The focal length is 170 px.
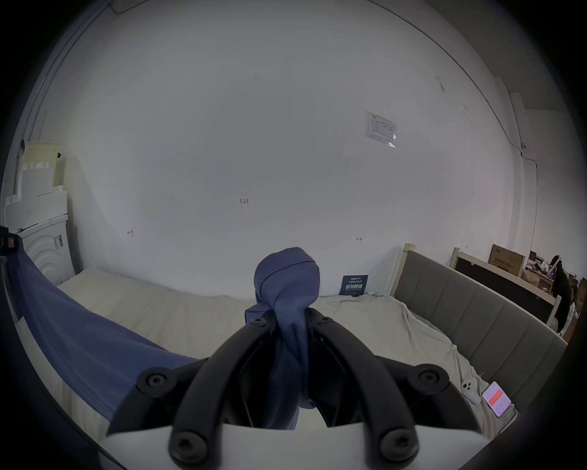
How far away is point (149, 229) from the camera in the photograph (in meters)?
0.669

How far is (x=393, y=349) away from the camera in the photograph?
0.497 meters

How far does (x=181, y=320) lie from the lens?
1.750ft

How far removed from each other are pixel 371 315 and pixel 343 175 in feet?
2.263

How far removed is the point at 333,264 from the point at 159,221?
911 millimetres

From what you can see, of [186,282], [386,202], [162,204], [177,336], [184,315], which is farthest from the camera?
[386,202]

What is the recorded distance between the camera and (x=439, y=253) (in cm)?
108.9

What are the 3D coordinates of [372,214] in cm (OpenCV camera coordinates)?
(42.7, -11.5, 87.7)

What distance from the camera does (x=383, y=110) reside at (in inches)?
29.46

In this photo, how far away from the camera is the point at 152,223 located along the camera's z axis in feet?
2.188

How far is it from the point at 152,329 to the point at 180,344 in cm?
13.8

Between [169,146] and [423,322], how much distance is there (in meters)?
1.432

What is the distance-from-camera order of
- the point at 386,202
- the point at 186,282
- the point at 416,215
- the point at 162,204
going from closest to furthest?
the point at 162,204
the point at 186,282
the point at 386,202
the point at 416,215

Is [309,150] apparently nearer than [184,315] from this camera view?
No

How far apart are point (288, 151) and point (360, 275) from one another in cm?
77.2

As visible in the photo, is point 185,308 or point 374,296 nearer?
point 185,308

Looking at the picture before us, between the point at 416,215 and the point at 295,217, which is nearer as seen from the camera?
the point at 295,217

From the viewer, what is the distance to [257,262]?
2.674 ft

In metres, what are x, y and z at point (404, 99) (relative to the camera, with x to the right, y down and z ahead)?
(0.723, -0.885, 0.749)

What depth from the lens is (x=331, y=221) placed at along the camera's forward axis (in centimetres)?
84.1

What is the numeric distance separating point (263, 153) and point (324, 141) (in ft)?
0.961

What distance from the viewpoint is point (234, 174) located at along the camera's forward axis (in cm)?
70.4

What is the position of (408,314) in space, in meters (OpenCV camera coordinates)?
(0.552, 0.381, 0.664)
